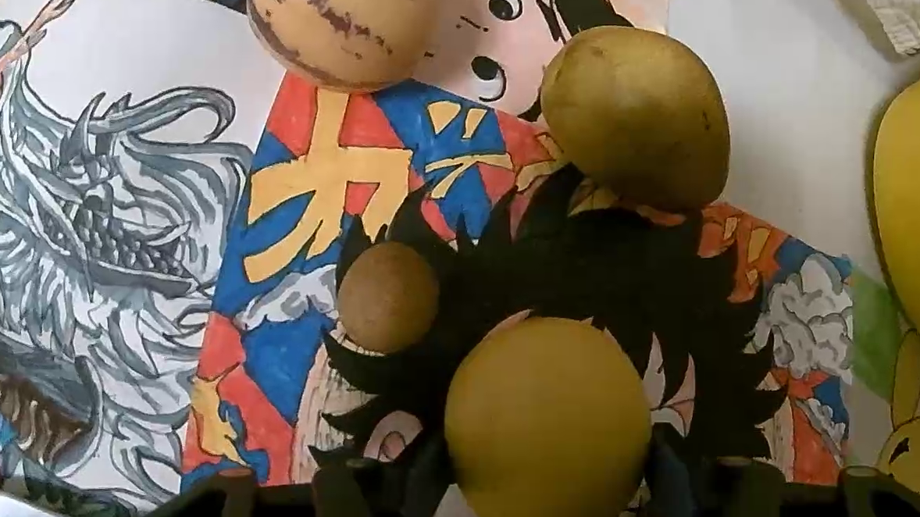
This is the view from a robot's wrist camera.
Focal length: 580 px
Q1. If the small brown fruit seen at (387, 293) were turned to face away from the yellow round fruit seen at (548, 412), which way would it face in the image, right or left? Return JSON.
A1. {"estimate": "left"}

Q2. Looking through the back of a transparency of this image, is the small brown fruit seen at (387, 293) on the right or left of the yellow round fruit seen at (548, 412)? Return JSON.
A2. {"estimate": "right"}

